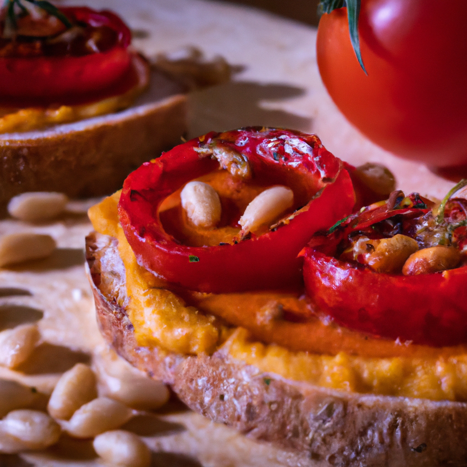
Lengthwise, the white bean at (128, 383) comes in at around 1.5 cm.
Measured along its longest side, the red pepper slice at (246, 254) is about 4.3 cm.
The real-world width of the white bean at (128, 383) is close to 0.7 cm.
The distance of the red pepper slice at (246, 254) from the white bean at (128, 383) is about 3.4 cm.
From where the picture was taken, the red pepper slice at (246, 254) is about 15.1 cm away.
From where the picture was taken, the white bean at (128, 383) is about 16.0 cm away.
